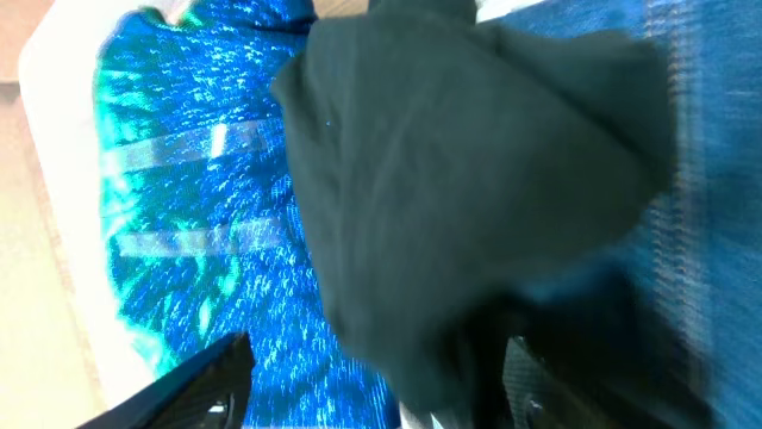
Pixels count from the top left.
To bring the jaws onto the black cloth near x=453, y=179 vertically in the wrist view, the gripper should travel 4 centimeters up.
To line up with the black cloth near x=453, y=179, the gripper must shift right.
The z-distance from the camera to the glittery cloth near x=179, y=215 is 18 centimeters.
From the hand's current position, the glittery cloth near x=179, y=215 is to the left.
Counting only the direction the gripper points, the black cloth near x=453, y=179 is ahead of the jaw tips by 2 centimeters.
